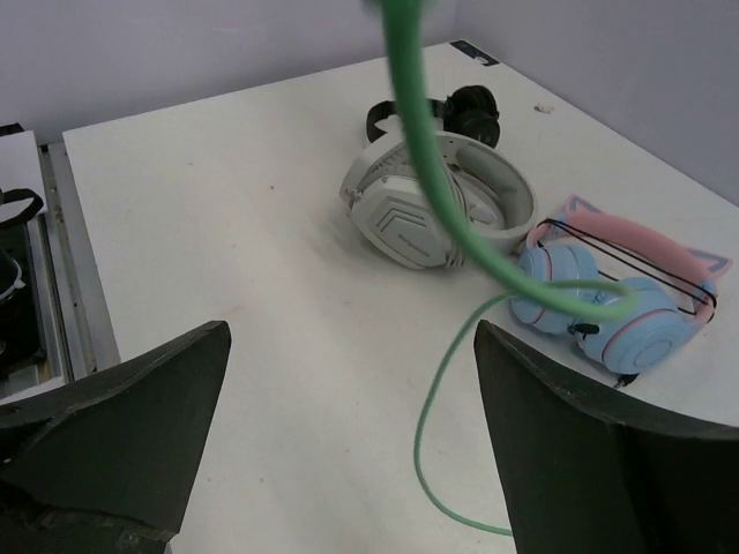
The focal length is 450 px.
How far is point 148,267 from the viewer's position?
1.523 feet

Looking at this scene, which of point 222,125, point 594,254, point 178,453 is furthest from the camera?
point 222,125

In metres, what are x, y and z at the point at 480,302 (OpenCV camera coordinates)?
(0.109, 0.019, 0.446)

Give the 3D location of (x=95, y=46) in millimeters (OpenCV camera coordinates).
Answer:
(-367, -317, 597)

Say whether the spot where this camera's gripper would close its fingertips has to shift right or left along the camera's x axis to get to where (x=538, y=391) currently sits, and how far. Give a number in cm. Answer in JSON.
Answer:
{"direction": "right", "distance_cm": 4.2}

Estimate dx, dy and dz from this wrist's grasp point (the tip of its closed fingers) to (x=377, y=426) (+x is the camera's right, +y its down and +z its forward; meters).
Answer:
(0.012, 0.098, 0.212)

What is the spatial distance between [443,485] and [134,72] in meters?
0.67

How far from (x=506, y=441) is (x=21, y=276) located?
1.618 ft

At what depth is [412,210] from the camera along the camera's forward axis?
1.336 feet

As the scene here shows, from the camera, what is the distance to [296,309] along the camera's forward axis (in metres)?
0.43

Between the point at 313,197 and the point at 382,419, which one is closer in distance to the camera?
the point at 382,419

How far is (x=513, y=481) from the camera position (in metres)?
0.11

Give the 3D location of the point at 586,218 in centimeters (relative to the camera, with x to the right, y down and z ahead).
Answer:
(23.7, -7.1, 49.4)

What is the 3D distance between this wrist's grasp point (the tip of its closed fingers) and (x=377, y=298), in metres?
0.30

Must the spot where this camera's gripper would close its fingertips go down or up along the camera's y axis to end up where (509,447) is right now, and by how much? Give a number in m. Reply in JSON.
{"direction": "down", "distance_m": 0.025}

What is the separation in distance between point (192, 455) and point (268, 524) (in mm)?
228

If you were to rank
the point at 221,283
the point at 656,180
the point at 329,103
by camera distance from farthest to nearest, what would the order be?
the point at 329,103
the point at 656,180
the point at 221,283

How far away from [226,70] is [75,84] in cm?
21.0

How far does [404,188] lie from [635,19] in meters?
0.44

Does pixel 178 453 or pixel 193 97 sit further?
pixel 193 97

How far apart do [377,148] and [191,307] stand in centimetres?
23.9

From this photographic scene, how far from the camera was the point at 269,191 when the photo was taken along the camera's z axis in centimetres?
54.8

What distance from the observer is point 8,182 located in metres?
0.54

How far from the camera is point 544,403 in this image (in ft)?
0.30

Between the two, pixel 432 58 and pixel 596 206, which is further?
pixel 432 58

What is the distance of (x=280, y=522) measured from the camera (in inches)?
12.34

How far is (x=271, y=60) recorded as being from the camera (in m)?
0.73
